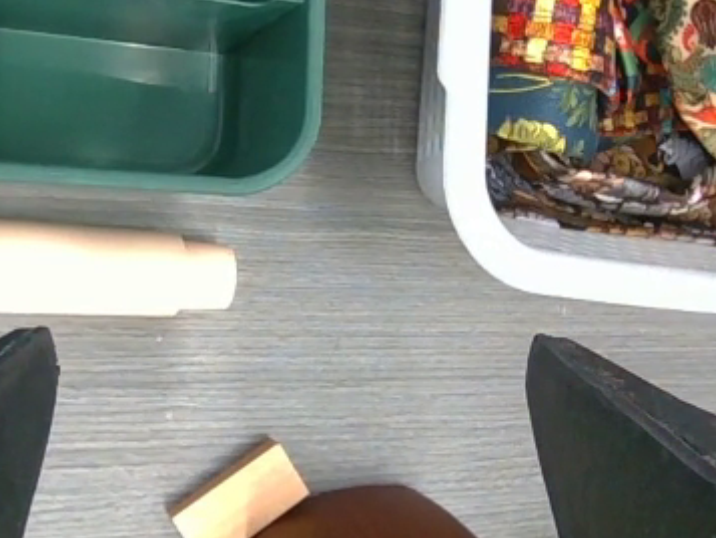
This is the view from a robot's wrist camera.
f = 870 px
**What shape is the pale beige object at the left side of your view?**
Roughly cylindrical

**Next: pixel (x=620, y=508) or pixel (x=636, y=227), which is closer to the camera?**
pixel (x=620, y=508)

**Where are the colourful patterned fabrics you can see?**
In the white basket

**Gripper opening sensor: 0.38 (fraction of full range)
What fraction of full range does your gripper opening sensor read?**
0.38 of full range

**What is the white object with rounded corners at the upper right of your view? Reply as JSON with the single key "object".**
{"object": "plastic basket"}

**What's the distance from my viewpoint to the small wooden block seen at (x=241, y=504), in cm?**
around 33.6cm

